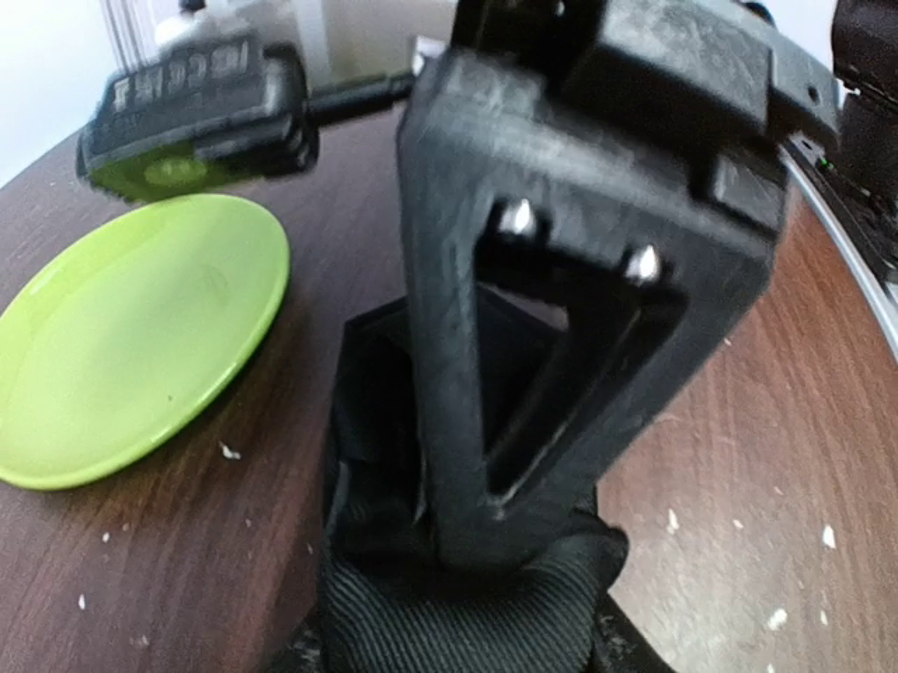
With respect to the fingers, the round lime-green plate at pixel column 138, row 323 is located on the left.
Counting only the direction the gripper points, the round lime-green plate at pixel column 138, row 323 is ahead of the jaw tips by 9 cm.
